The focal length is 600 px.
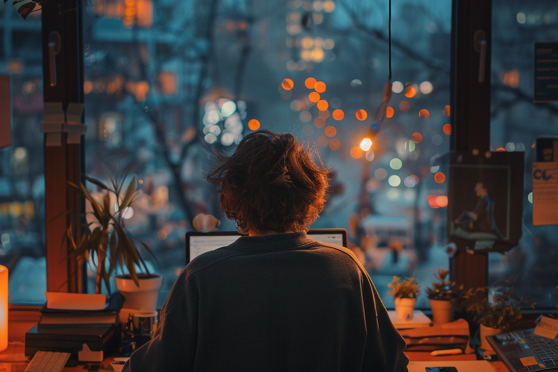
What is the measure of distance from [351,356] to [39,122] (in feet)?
5.84

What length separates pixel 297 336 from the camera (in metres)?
1.37

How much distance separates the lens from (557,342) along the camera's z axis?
224 centimetres

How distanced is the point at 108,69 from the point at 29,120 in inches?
15.7

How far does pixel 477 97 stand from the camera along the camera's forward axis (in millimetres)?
2627

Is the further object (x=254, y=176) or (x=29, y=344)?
(x=29, y=344)

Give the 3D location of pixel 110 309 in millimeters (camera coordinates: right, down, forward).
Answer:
(-653, 478, 2334)

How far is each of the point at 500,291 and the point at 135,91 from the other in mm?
1780

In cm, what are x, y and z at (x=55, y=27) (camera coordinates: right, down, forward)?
(-94, -67, 253)

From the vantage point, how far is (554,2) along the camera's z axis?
2656 mm

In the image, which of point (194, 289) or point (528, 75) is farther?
point (528, 75)

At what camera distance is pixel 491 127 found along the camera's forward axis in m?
2.66

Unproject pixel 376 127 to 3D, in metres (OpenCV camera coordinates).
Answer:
(0.41, -0.24, 2.53)

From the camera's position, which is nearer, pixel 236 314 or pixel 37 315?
pixel 236 314

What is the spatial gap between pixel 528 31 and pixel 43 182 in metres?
2.21

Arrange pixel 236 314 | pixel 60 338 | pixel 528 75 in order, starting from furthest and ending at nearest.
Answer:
pixel 528 75 → pixel 60 338 → pixel 236 314

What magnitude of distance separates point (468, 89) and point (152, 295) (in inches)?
63.1

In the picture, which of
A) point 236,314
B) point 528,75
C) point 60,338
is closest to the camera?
point 236,314

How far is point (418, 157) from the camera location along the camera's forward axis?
268 centimetres

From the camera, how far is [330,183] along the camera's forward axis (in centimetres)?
264

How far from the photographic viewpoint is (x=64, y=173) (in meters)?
2.57

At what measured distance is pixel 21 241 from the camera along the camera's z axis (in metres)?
2.61

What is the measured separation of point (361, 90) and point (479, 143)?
56cm
